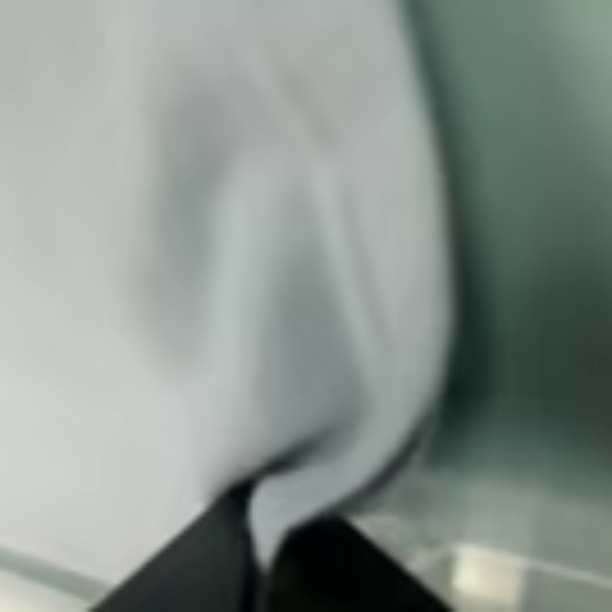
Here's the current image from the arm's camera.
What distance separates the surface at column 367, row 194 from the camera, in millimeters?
132 millimeters.

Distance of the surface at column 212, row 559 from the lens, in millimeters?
155 millimeters.

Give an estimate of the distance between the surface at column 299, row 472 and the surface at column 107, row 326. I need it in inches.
1.6 inches.

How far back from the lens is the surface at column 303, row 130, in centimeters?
13.2 centimeters.

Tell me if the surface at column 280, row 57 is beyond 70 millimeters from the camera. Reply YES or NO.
YES.

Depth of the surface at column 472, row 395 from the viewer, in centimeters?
14.4 centimeters.

